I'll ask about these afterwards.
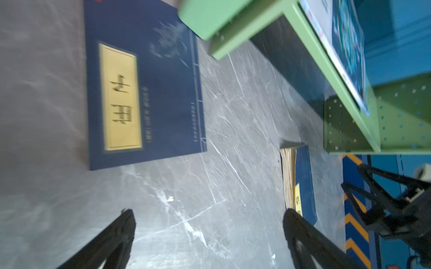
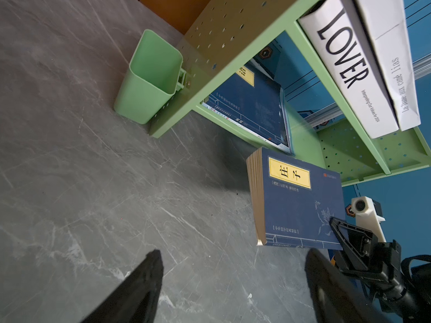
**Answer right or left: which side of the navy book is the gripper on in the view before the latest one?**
Right.

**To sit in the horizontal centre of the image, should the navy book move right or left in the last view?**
Left.

